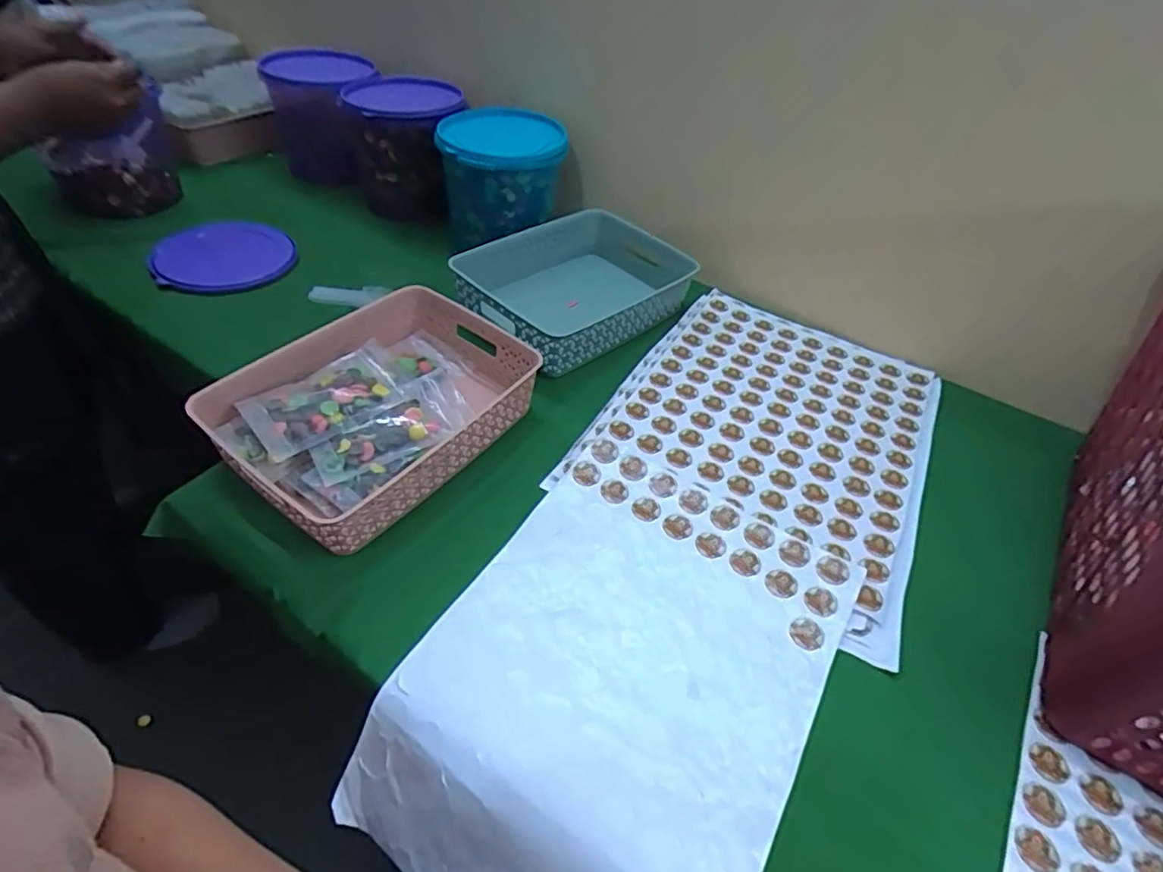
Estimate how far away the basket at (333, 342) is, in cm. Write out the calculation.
Edges: (260, 496), (487, 320)
True size ≈ 32.5 cm
Apparent size = sqrt((487 - 260)^2 + (496 - 320)^2) = 287 px
Focal length ≈ 610 px
Depth = focal length * true size / apparent size = 610 * 32.5 / 287 = 69.1 cm
